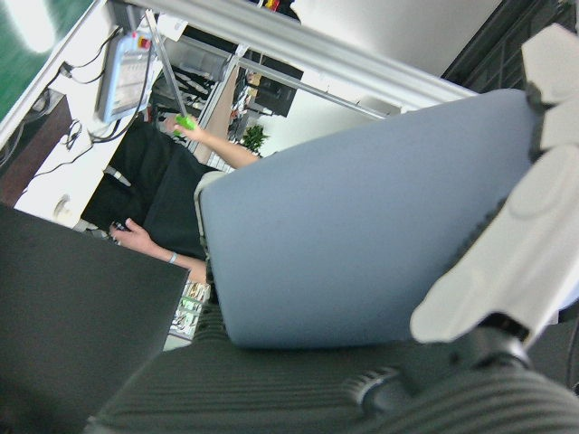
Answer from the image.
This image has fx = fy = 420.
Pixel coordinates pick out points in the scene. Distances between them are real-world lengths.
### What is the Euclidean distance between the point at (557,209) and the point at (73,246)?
approx. 592 millimeters

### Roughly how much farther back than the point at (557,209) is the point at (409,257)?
approx. 24 millimeters

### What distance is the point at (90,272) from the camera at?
approx. 557 millimeters

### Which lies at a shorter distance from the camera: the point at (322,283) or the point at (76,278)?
the point at (322,283)

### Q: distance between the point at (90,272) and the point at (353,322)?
approx. 533 millimeters

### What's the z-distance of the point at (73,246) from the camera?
approx. 560 millimeters

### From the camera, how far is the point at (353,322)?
approx. 106 millimeters

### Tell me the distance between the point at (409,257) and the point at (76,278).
approx. 556 millimeters

